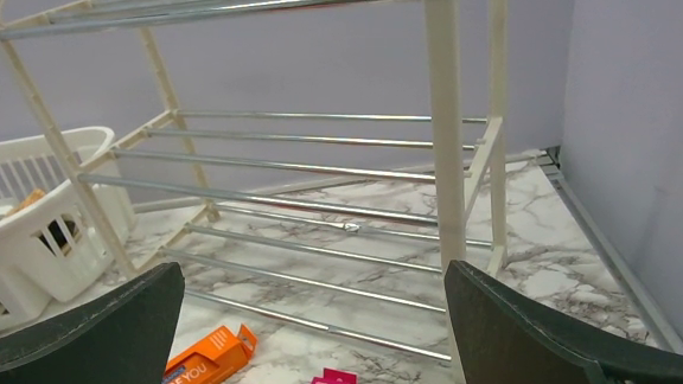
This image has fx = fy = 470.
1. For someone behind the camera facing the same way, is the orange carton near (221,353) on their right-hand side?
no
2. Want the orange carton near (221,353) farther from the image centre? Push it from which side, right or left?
right
